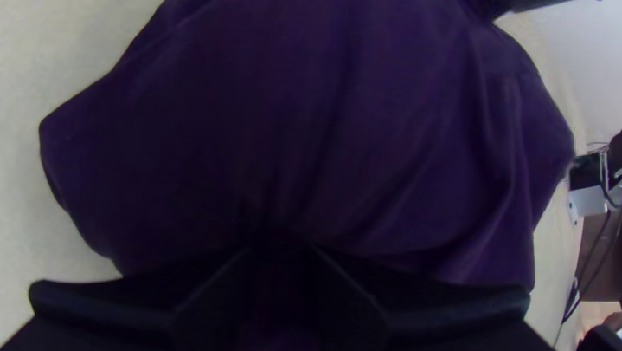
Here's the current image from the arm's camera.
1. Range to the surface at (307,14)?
10.5 centimetres
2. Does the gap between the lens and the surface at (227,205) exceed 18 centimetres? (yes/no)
No
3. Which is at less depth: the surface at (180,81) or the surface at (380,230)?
The surface at (180,81)
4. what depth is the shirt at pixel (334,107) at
10.5 centimetres
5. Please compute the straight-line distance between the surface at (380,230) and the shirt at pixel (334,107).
4.8 centimetres
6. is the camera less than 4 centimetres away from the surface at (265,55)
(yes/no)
No
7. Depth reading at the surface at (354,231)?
10.5 centimetres
